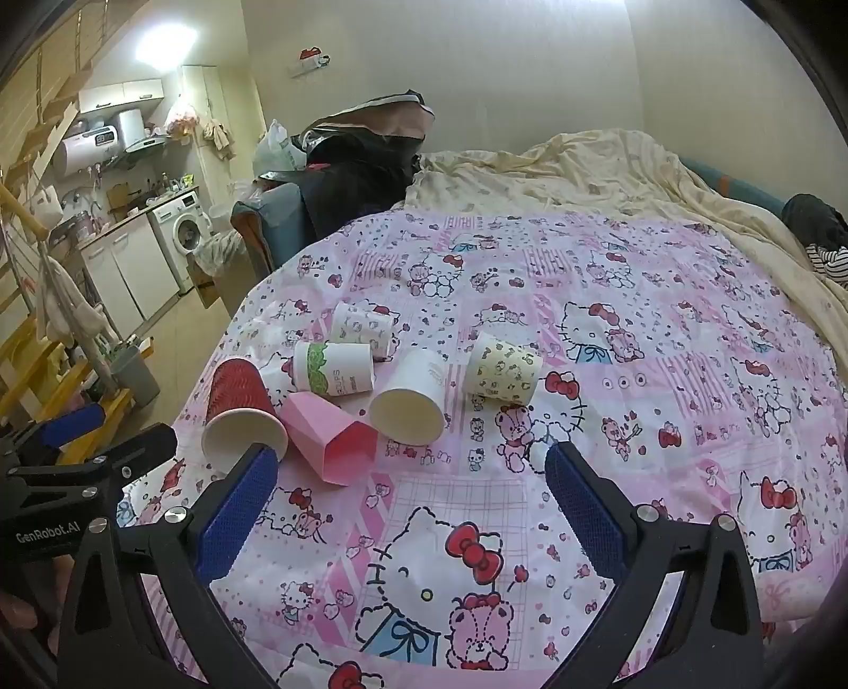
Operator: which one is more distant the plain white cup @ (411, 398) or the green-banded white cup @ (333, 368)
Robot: The more distant is the green-banded white cup.
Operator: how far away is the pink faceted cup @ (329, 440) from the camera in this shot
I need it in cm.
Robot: It's about 25.7cm away.
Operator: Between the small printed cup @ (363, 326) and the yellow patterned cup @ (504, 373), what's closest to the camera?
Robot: The yellow patterned cup, it seems.
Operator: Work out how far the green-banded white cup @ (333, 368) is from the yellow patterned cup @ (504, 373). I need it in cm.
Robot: Somewhere around 17.6cm.
